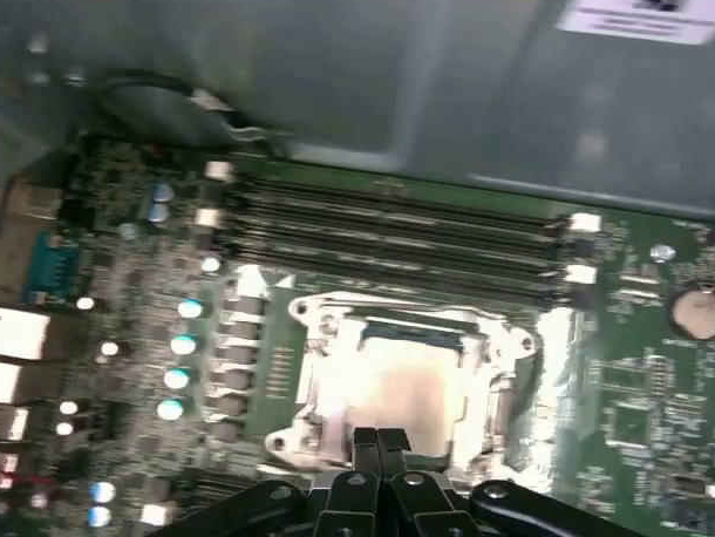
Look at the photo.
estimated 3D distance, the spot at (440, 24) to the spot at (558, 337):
5.4 inches.
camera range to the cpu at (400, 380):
7.3 inches.
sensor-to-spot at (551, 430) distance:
7.5 inches.
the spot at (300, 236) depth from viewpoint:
7.9 inches.
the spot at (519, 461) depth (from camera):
7.4 inches.
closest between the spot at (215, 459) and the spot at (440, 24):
The spot at (440, 24).
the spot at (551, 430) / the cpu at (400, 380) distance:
2.6 inches.
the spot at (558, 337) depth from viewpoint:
7.7 inches.
